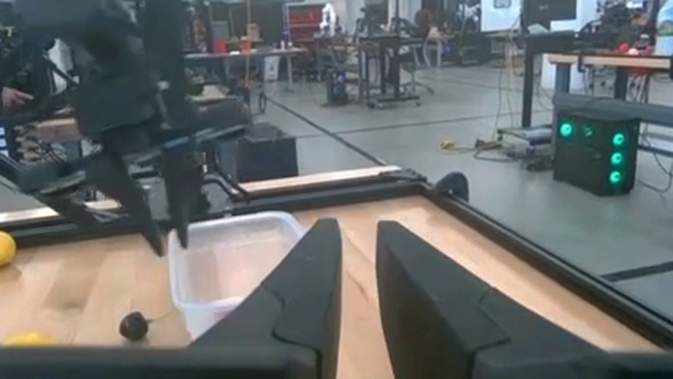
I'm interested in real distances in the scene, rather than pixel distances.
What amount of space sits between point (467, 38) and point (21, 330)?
5.324 m

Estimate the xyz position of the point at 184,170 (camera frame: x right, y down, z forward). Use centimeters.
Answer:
(-12.3, -1.5, 40.9)

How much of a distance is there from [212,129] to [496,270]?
34.5 centimetres

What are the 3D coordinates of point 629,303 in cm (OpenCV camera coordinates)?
(25.9, 10.1, 47.5)

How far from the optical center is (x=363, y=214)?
755 millimetres

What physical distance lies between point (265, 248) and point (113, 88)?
0.866 feet

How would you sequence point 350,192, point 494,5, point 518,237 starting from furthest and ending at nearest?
1. point 494,5
2. point 350,192
3. point 518,237

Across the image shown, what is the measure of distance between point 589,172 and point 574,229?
72.2 centimetres

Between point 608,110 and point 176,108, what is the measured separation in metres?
3.579

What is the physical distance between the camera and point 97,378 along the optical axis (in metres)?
0.035

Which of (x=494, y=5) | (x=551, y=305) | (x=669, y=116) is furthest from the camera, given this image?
(x=494, y=5)

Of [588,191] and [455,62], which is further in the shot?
[455,62]

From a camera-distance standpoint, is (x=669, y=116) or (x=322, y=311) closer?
(x=322, y=311)

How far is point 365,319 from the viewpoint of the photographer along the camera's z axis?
19.47 inches

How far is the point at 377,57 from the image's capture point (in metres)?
5.254

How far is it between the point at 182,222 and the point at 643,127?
3.774 metres

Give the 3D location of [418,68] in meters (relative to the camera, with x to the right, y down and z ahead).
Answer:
(0.843, -1.247, 5.334)

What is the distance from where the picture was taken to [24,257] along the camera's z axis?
0.651 metres

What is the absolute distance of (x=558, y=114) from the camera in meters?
3.614

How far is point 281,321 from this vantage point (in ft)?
0.215

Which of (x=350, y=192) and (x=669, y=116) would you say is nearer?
(x=350, y=192)

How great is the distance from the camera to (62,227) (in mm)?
700

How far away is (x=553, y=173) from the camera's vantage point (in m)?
3.758
